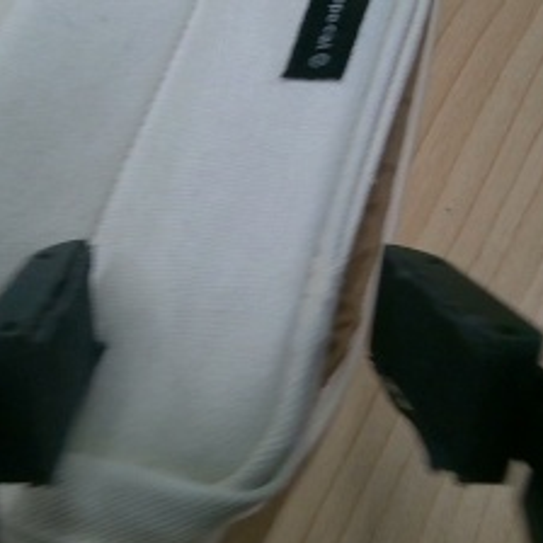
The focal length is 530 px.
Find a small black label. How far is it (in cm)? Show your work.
Pixel: (328, 54)
Edge pixels: (302, 30), (352, 48)
Apparent span = √((352 − 302)² + (48 − 30)²) = 53 px
Actual span ≈ 1.5 cm
Distance = focal length × actual span ÷ apparent span = 530 × 1.5 ÷ 53 = 15.0 cm
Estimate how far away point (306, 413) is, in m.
0.101
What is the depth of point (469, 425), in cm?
7.3
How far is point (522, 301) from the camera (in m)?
0.134
